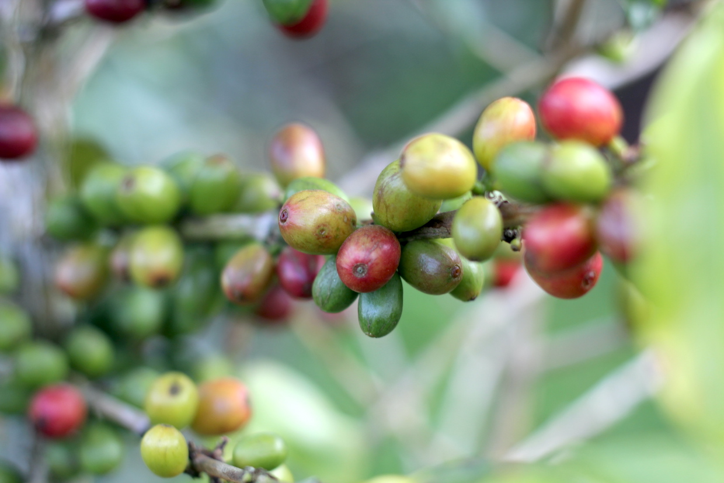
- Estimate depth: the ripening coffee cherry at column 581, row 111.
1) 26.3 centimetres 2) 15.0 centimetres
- 2)
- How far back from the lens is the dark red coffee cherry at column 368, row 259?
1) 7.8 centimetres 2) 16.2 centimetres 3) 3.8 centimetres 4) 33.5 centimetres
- 2)
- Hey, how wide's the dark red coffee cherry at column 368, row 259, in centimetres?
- 1.1 centimetres
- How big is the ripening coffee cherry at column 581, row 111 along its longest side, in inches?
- 0.6 inches
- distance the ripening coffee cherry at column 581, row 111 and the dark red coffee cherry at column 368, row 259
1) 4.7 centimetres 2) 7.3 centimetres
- 1)
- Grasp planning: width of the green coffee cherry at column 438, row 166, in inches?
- 0.5 inches
